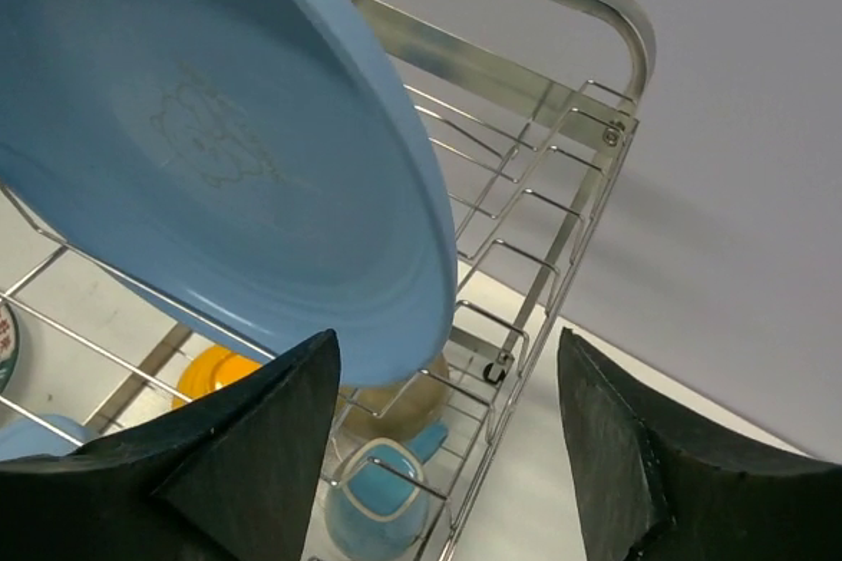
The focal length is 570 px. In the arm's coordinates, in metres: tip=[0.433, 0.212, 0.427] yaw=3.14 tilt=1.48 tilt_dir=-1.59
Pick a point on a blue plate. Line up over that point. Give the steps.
Blue plate: at (207, 121)
Spot straight below the gripper: (388, 540)
Offset right in the picture ≈ -0.076 m
Offset up in the picture ≈ 0.066 m
Picture right, in the arm's axes = (cos(yaw), sin(yaw)) = (cos(3.14), sin(3.14)) = (-1.000, 0.002)
Picture up, in the arm's axes = (-sin(yaw), cos(yaw)) = (-0.002, -1.000)
Move = offset right × picture right + offset up × picture up = -0.076 × (-1.000, 0.002) + 0.066 × (-0.002, -1.000) = (0.076, -0.066) m
Target = tip + move = (0.433, 0.212) + (0.076, -0.066) = (0.509, 0.146) m
Length of the move = √(0.076² + (-0.066)²) = 0.101 m
Lined up before the move (within 0.02 m)? 0.101 ≥ 0.02, so no
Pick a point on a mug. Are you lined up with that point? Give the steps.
Mug: at (376, 511)
Spot straight below the gripper: (388, 540)
Offset right in the picture ≈ -0.010 m
Offset up in the picture ≈ 0.012 m
Picture right, in the arm's axes = (cos(yaw), sin(yaw)) = (cos(3.14), sin(3.14)) = (-1.000, 0.002)
Picture up, in the arm's axes = (-sin(yaw), cos(yaw)) = (-0.002, -1.000)
Move = offset right × picture right + offset up × picture up = -0.010 × (-1.000, 0.002) + 0.012 × (-0.002, -1.000) = (0.010, -0.012) m
Target = tip + move = (0.433, 0.212) + (0.010, -0.012) = (0.443, 0.200) m
Length of the move = √(0.010² + (-0.012)²) = 0.016 m
Lined up (within 0.02 m)? 0.016 < 0.02, so yes
